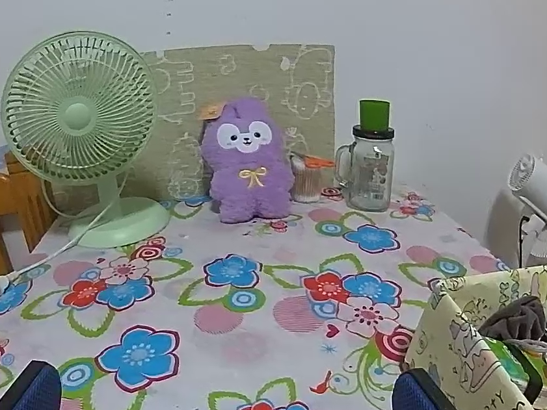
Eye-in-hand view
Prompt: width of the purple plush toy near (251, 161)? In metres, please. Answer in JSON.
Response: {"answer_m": 0.129}

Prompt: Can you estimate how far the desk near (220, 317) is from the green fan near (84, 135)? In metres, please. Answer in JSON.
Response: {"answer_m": 0.292}

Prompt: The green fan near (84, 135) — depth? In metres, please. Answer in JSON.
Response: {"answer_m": 0.487}

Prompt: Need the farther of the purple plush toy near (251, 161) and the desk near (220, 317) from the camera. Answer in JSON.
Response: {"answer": "purple plush toy"}

